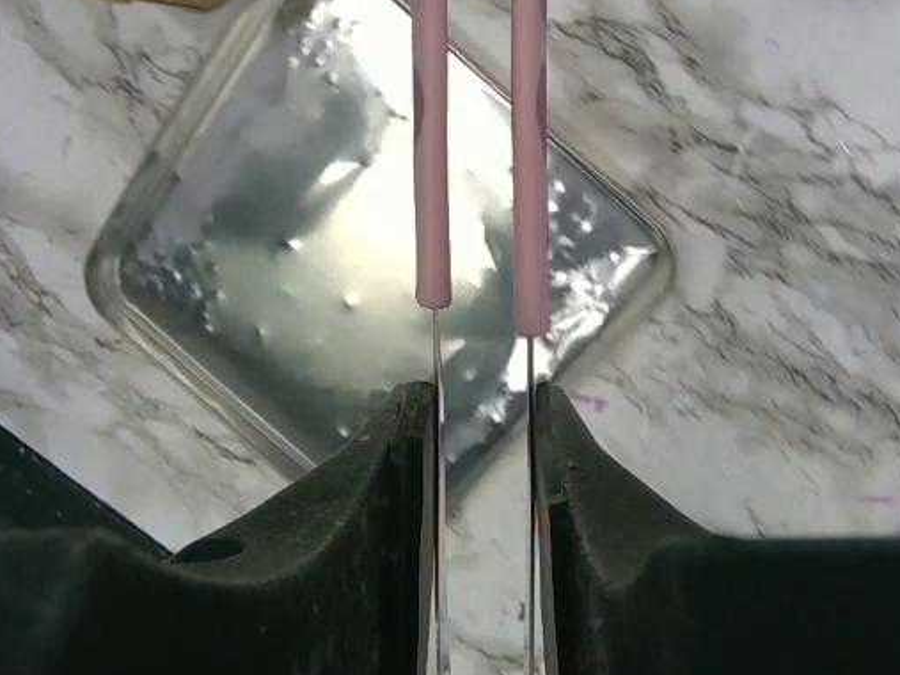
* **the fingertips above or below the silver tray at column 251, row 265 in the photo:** below
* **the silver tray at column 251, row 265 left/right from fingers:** left 10.3 cm
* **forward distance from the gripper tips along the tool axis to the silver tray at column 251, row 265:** 13.4 cm
